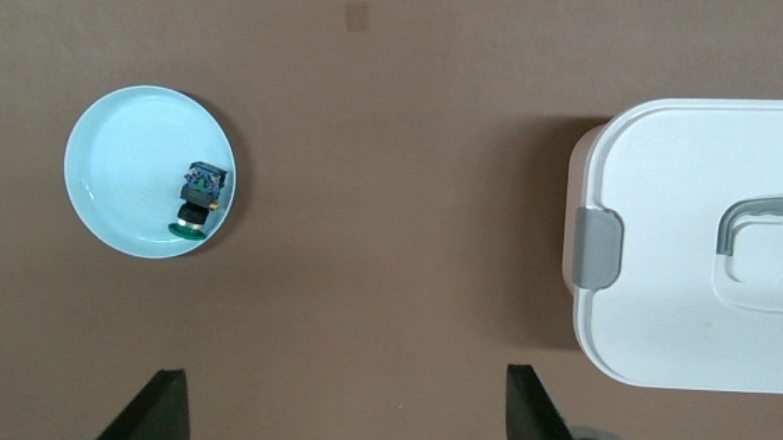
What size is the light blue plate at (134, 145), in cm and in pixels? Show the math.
Physical span ≈ 18.4 cm
Edges: (149, 87), (149, 258)
Span in pixels = 258 − 87 = 171 px
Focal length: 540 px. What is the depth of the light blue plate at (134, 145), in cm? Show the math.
Depth = focal length × physical span / span in pixels = 540 × 18.4 / 171 = 58.1 cm
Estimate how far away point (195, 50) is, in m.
0.571
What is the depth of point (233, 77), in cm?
57.4
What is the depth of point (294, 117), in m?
0.577
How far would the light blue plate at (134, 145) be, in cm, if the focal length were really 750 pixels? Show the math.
Depth = focal length × physical span / span in pixels = 750 × 18.4 / 171 = 80.7 cm
